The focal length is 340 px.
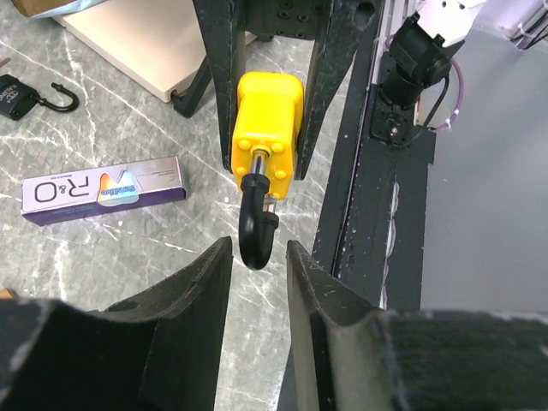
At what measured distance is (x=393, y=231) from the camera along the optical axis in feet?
1.59

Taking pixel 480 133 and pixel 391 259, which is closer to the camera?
pixel 391 259

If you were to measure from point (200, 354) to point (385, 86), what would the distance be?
1.855 feet

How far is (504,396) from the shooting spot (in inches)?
1.18

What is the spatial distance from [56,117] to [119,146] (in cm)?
10.4

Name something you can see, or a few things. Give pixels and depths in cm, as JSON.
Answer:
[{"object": "black shackle", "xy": [255, 231], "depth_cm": 11.8}, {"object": "black padlock", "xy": [17, 94], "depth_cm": 46.7}]

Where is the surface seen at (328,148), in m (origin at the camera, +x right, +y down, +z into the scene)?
(0.088, -0.093, 0.529)

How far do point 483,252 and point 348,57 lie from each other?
0.47 meters

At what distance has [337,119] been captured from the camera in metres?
0.56

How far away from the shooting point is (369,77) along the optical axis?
0.60m

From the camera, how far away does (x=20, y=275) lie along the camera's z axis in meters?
0.40

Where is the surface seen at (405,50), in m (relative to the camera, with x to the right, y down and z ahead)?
(0.190, -0.224, 0.475)

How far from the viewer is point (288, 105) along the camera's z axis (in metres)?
0.13

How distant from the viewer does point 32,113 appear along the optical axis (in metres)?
0.48

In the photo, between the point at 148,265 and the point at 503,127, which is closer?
the point at 148,265

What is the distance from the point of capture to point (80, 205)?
407 mm

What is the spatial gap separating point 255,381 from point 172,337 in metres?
0.36

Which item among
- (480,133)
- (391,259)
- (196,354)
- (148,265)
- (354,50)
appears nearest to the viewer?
(196,354)
